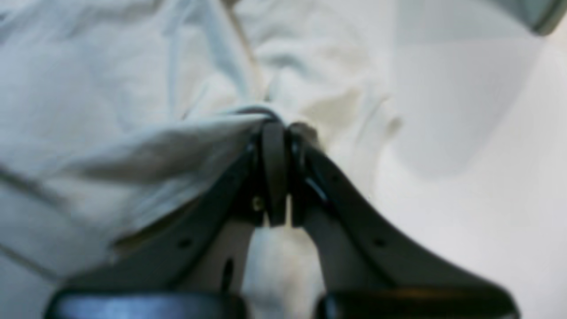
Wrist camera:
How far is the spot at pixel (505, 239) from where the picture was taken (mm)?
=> The spot at pixel (505, 239) has a depth from the camera of 174 millimeters.
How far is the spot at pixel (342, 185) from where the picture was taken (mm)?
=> The spot at pixel (342, 185) has a depth from the camera of 80 millimeters.
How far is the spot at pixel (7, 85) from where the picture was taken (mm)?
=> The spot at pixel (7, 85) has a depth from the camera of 224 millimeters.
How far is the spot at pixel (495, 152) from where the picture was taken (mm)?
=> The spot at pixel (495, 152) has a depth from the camera of 203 millimeters.
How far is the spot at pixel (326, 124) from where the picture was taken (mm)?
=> The spot at pixel (326, 124) has a depth from the camera of 195 millimeters.
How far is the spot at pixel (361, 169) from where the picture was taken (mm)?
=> The spot at pixel (361, 169) has a depth from the camera of 194 millimeters.
